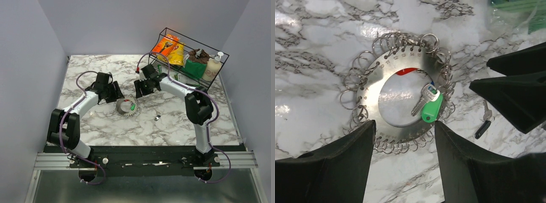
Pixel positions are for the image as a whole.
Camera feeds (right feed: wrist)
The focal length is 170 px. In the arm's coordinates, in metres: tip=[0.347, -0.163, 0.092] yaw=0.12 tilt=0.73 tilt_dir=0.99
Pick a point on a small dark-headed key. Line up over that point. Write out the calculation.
Small dark-headed key: at (483, 127)
Where the gripper would land: (378, 102)
Gap right in the picture ≈ 0.222 m
Gap up in the picture ≈ -0.096 m
Picture right, in the arm's axes = (cos(yaw), sin(yaw)) = (cos(0.12), sin(0.12)) = (0.993, 0.120)
Picture up, in the arm's axes = (-sin(yaw), cos(yaw)) = (-0.120, 0.993)
Move = gap right × picture right + gap up × picture up = 0.222 × (0.993, 0.120) + (-0.096) × (-0.120, 0.993) = (0.232, -0.069) m
Goal = tip + move = (0.347, -0.163) + (0.232, -0.069) = (0.579, -0.232) m
Length of the move = √(0.232² + (-0.069)²) = 0.242 m
Lined up before the move (within 0.02 m)? 0.242 ≥ 0.02, so no
